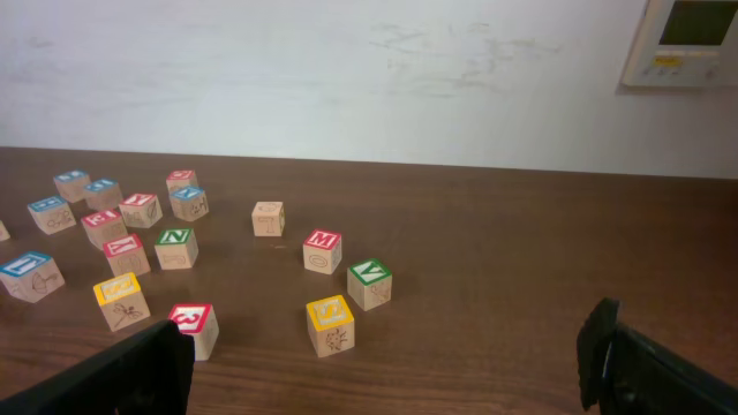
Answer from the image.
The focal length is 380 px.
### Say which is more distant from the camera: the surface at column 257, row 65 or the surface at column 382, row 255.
That would be the surface at column 257, row 65.

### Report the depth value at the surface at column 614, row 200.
The surface at column 614, row 200 sits about 526 mm away.

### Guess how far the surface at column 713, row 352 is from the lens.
Depth: 301 mm.

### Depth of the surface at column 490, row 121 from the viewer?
578 mm.

